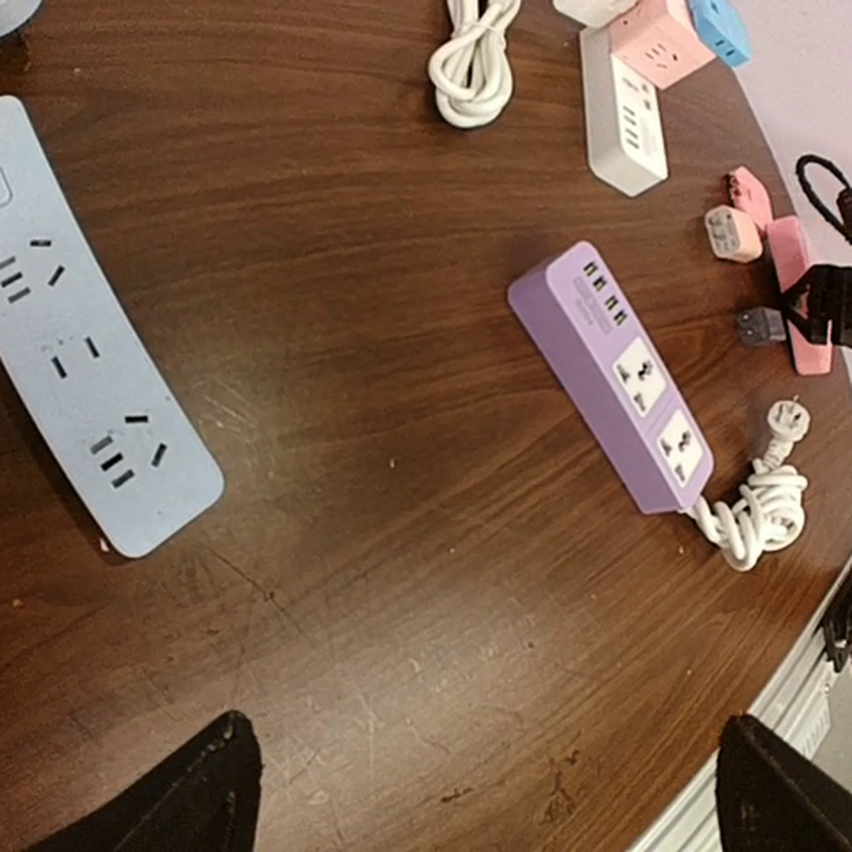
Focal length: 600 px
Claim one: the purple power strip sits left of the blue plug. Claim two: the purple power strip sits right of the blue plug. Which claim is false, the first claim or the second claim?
the second claim
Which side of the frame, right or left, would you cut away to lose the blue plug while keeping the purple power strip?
right
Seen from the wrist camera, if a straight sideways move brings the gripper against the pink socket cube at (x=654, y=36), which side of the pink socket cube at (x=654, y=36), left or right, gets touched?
left
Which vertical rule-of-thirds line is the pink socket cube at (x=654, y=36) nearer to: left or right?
right
